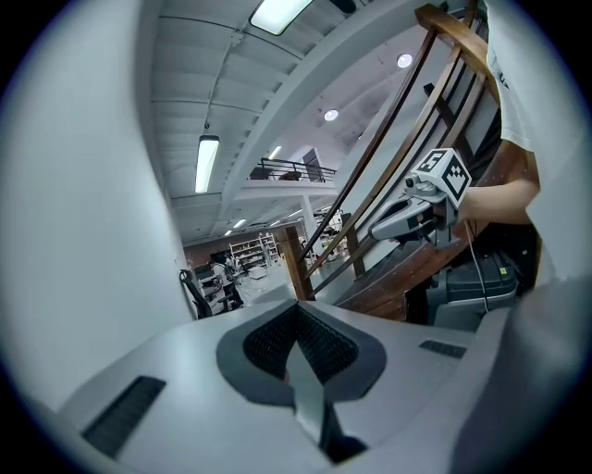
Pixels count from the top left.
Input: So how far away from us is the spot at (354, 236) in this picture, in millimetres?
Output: 2502 millimetres
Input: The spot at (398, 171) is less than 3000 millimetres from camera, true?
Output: yes
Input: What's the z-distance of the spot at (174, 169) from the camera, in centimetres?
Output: 158.1 centimetres
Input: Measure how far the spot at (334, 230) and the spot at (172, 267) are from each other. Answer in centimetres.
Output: 504.2 centimetres
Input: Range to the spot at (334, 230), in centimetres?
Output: 535.2 centimetres
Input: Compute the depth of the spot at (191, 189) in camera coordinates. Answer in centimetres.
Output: 233.7 centimetres
